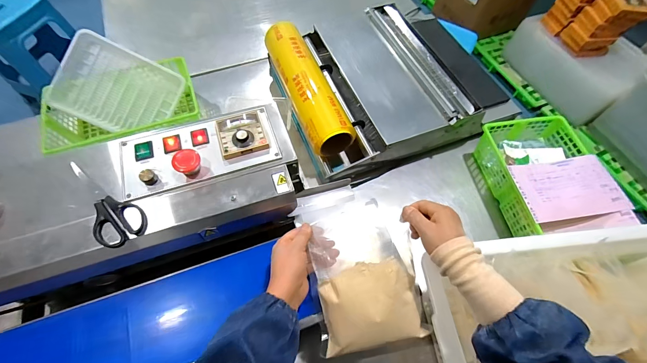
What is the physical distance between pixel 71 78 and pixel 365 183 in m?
0.755

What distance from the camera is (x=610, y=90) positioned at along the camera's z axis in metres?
1.429

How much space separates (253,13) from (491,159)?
948 mm

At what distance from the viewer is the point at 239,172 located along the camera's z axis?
0.440 metres

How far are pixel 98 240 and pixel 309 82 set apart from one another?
517 mm

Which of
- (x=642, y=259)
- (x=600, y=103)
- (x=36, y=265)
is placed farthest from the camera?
(x=600, y=103)

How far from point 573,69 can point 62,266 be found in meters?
2.164

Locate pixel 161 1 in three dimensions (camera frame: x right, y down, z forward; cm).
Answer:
(-57.9, -64.3, 102.8)

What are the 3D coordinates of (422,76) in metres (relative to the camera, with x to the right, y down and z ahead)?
(0.256, -0.272, 0.742)

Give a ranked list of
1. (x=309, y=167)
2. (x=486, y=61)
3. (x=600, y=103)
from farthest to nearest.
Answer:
(x=486, y=61), (x=600, y=103), (x=309, y=167)

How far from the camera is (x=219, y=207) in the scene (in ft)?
1.348

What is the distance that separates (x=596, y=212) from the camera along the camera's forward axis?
59.3 cm

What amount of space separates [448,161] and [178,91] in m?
0.729

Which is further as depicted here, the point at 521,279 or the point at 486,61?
the point at 486,61

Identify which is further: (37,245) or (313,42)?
(313,42)

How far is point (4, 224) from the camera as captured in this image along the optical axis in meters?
0.387

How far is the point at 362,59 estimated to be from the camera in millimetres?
785

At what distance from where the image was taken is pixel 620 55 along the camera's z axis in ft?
4.747

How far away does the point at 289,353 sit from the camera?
1.145ft

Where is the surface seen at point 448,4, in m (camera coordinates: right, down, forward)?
(0.794, -1.131, 1.834)

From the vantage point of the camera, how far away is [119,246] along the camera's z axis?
0.377 meters

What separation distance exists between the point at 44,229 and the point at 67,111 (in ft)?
1.477

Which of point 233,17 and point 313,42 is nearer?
point 313,42
